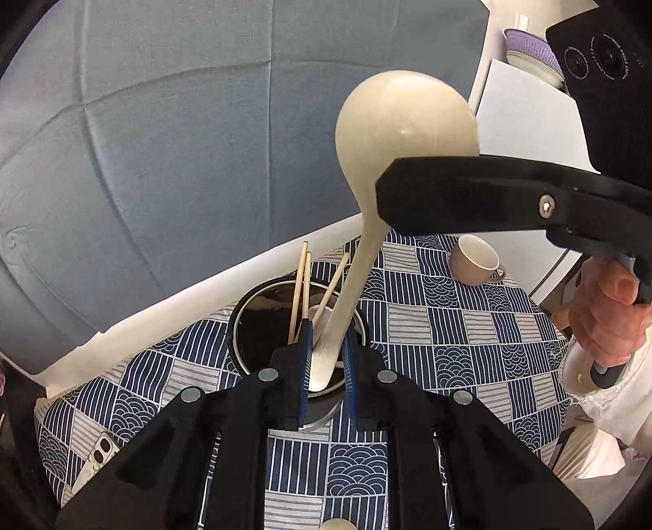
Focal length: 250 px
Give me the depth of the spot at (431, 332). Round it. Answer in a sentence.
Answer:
Measured from the camera, the spot at (431, 332) is 0.37 meters away.
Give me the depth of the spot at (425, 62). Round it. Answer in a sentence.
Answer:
Measured from the camera, the spot at (425, 62) is 0.32 meters away.
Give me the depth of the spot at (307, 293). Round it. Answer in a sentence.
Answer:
Measured from the camera, the spot at (307, 293) is 0.21 meters away.
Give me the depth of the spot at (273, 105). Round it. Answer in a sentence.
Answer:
Measured from the camera, the spot at (273, 105) is 0.25 meters away.
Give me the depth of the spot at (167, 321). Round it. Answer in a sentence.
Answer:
Measured from the camera, the spot at (167, 321) is 0.33 meters away.
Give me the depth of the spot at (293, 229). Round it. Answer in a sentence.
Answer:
Measured from the camera, the spot at (293, 229) is 0.43 meters away.
